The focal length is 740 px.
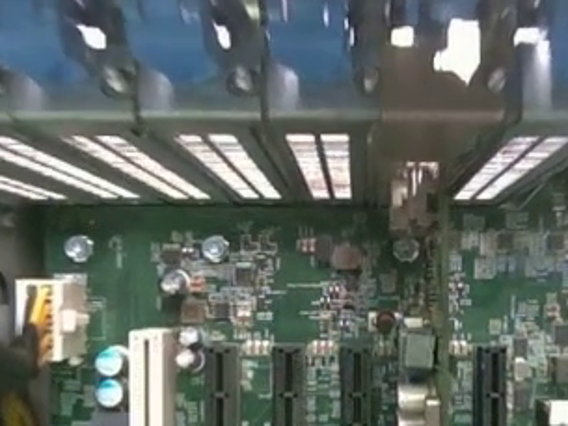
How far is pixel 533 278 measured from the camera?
0.219 m

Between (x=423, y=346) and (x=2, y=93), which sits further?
(x=423, y=346)

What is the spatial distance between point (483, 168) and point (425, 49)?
5.0 cm

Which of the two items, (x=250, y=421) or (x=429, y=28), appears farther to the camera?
(x=250, y=421)

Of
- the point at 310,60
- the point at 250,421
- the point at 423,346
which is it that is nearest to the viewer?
the point at 310,60

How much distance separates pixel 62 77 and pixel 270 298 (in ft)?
0.391

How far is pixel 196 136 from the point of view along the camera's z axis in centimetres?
13.7

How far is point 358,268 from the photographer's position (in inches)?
8.86

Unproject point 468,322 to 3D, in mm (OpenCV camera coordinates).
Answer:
(57, 34, 219)

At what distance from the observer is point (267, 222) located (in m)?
0.230

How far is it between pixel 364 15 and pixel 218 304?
0.128m

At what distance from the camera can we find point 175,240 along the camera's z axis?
0.232 metres

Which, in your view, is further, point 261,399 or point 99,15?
point 261,399

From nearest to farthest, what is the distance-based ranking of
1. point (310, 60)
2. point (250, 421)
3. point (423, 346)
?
1. point (310, 60)
2. point (423, 346)
3. point (250, 421)

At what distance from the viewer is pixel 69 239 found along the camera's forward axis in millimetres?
235

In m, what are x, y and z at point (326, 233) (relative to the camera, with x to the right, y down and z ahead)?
(0.014, 0.007, 0.228)

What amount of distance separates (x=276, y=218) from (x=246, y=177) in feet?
0.167

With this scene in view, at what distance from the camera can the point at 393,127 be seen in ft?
0.411

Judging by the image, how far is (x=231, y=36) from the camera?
0.122 metres

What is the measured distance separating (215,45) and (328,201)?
4.37 inches

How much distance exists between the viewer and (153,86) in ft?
0.405

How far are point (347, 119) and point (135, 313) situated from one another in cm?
12.9

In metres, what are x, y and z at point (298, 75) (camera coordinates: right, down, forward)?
(0.003, -0.021, 0.117)
